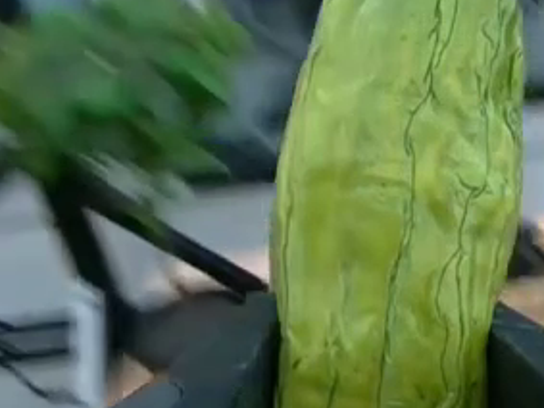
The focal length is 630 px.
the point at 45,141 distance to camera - 0.478m
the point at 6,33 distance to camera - 0.529m
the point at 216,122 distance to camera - 0.492m
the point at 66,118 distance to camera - 0.453m
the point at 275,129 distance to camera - 1.104m
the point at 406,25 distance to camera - 0.091m
